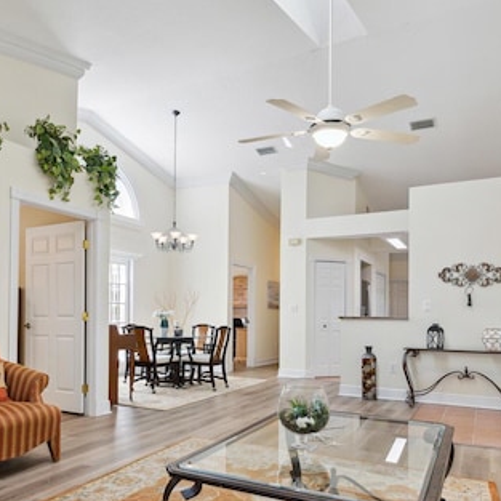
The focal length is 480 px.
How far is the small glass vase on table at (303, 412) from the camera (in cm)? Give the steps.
Opposite edges: (303, 383), (303, 448)
True size ≈ 27.3 cm
Size in pixels = 448 − 383 = 65 px
Depth = focal length × true size ÷ size in pixels = 480 × 27.3 ÷ 65 = 201.6 cm
